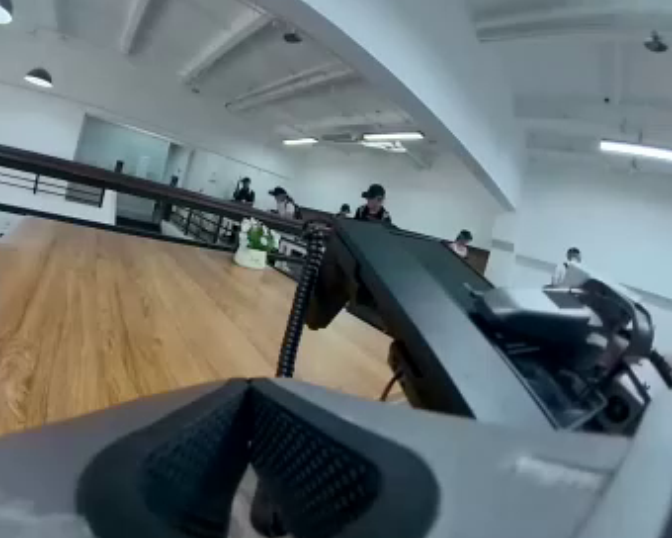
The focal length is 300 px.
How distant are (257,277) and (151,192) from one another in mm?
626

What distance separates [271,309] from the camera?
80.9 cm

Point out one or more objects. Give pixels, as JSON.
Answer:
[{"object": "telephone", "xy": [447, 305]}]

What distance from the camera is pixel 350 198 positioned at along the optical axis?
255.37 inches

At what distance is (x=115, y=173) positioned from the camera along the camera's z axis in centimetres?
96.0

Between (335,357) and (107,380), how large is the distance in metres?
0.48

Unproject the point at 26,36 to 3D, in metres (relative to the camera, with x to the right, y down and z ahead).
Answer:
(-5.280, -4.197, 2.407)

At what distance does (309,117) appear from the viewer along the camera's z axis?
583.3cm

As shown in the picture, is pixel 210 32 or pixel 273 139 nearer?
pixel 210 32

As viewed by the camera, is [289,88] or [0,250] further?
[289,88]

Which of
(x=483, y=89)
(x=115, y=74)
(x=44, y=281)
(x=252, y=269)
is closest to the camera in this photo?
(x=44, y=281)

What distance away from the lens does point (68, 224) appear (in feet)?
2.63

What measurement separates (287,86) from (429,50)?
9.959 feet

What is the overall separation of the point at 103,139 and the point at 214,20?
3634 millimetres

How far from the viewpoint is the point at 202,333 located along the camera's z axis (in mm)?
524

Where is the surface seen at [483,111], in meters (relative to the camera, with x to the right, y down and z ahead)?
(1.848, -1.757, 3.313)

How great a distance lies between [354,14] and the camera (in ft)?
5.16

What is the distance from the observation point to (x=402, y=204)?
6173 mm
